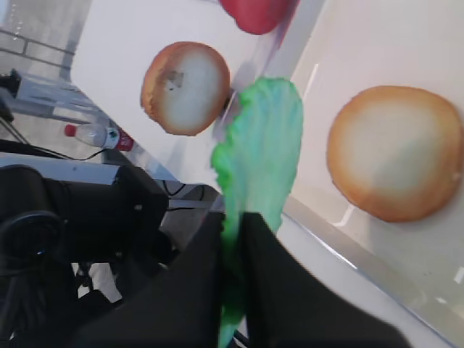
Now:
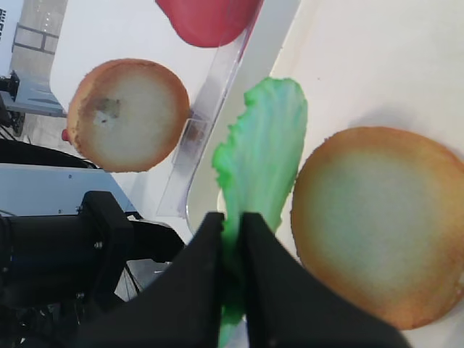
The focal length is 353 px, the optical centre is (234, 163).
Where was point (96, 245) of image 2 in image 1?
[136, 207]
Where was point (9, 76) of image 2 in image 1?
[9, 74]
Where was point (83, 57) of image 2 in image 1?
[111, 50]
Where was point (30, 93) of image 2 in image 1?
[32, 91]
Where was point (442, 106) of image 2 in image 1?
[436, 69]
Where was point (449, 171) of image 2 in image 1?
[443, 109]
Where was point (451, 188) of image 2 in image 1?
[445, 120]
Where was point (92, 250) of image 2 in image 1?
[130, 214]
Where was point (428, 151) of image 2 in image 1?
[429, 98]
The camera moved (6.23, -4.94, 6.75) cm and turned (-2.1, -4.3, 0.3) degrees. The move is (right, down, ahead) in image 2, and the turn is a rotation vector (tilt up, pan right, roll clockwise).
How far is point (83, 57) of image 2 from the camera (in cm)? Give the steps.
In image 1: (111, 50)
Lens distortion: small
Without the rotation = (111, 50) rotated by (2.1, 4.3, -0.3) degrees = (138, 39)
Parallax in x = 138 - 83 = 55 px
Pixels from centre = 138 - 234 = -96 px
Depth = (focal length · move right - pixels from centre · move ahead) / parallax = (353 · 6.23 - (-96) · 6.75) / 55 = (2199.19 - (-648)) / 55 = 2847.19 / 55 = 51.8 cm
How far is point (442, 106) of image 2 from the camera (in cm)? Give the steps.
In image 1: (436, 69)
Lens distortion: small
Without the rotation = (436, 69) rotated by (2.1, 4.3, -0.3) degrees = (475, 49)
Parallax in y = 49 - 106 = -57 px
Pixels from centre = 49 - 163 = -114 px
Depth = (focal length · move down - pixels from centre · move ahead) / parallax = (353 · (-4.94) - (-114) · 6.75) / (-57) = (-1743.82 - (-769.5)) / (-57) = -974.32 / (-57) = 17.1 cm
